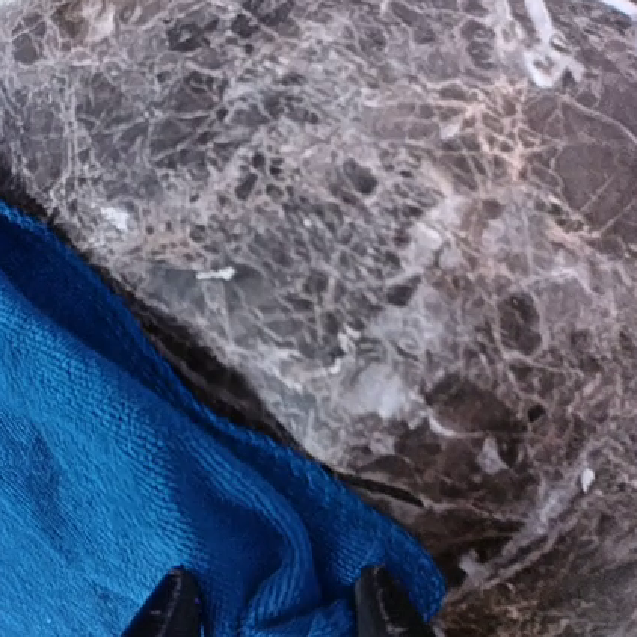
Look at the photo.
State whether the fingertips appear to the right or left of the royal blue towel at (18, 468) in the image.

right

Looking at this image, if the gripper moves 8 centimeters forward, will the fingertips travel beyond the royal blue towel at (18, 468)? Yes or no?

yes

